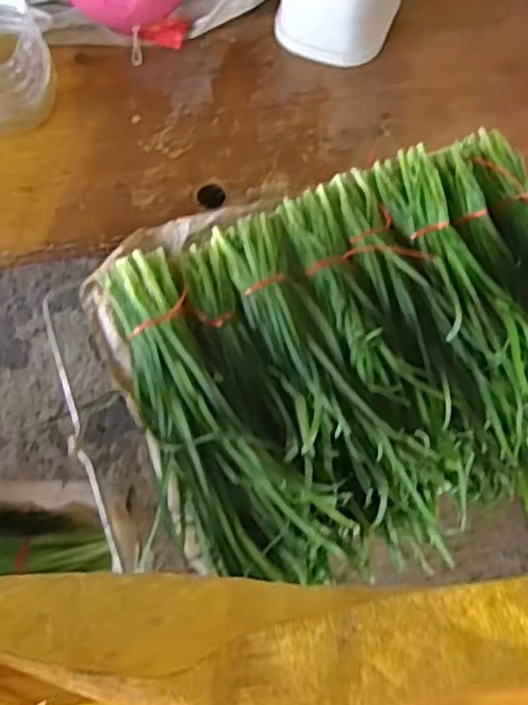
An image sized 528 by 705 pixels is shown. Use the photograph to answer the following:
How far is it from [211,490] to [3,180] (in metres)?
0.910

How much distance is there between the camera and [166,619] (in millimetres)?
400

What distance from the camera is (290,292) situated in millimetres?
928

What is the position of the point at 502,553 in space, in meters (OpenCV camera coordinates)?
(0.412, 0.341, 1.194)

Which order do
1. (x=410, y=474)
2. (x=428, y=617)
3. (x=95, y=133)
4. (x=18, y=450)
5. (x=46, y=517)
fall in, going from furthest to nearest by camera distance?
(x=95, y=133) → (x=18, y=450) → (x=46, y=517) → (x=410, y=474) → (x=428, y=617)

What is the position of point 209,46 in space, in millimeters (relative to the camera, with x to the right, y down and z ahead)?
(-124, -702, 1523)

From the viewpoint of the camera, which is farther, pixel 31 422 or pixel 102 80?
pixel 102 80

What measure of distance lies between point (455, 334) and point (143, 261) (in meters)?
0.429

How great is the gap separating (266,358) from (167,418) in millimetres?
146

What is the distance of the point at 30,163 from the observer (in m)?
1.430

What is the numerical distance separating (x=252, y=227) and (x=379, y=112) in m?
0.640

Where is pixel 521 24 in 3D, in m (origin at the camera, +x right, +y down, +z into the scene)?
(0.586, -0.745, 1.454)

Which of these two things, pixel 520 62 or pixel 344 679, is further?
pixel 520 62

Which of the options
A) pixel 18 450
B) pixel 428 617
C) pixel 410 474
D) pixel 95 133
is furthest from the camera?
pixel 95 133

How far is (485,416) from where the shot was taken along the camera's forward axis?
0.846 m

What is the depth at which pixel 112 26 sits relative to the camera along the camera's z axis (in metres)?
1.548

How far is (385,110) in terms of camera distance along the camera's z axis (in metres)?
1.426

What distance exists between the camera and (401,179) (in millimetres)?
942

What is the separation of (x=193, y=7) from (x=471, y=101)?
0.689 meters

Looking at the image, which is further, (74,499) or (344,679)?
(74,499)

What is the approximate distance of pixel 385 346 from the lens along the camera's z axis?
0.870 metres

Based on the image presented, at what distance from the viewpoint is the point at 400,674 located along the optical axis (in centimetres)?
28.6

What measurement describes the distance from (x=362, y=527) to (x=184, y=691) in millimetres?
571
